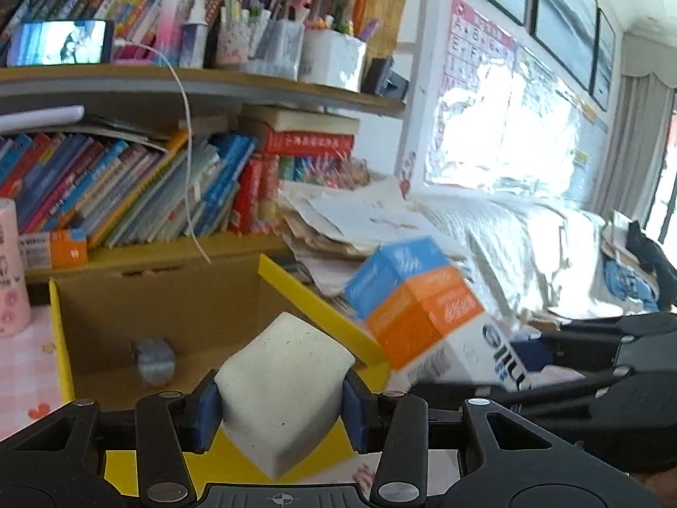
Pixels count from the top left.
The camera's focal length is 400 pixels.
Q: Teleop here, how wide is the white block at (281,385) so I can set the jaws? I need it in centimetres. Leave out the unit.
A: 5.2
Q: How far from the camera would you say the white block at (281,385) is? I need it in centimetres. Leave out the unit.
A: 13.1
